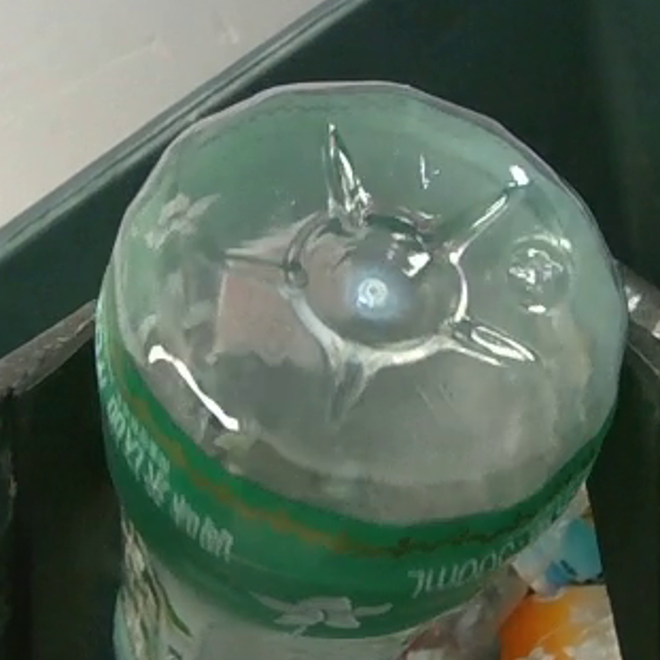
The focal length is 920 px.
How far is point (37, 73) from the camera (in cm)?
35.5
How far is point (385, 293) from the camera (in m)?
0.107
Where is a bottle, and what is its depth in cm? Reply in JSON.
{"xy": [359, 313], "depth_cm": 10.6}
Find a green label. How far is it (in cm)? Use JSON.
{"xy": [323, 574], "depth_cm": 9.8}
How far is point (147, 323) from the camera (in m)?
0.102
